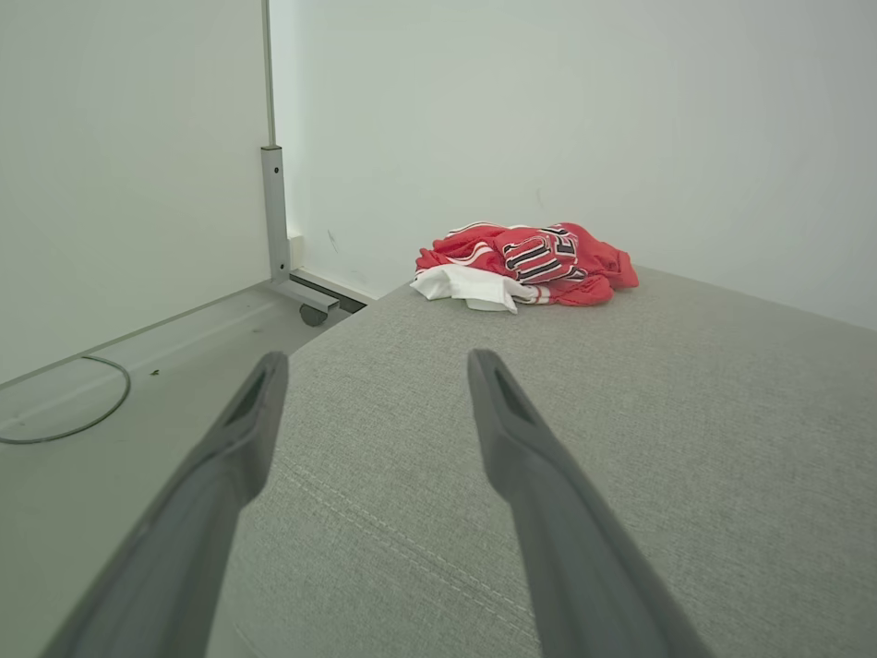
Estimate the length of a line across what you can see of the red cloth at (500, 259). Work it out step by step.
Actual span ≈ 21.5 cm
Endpoints: (421, 254), (632, 269)
Span in the image = √((632 - 421)² + (269 - 254)²) = 212 px
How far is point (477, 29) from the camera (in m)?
0.709
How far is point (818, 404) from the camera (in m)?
0.299
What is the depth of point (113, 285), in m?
0.780
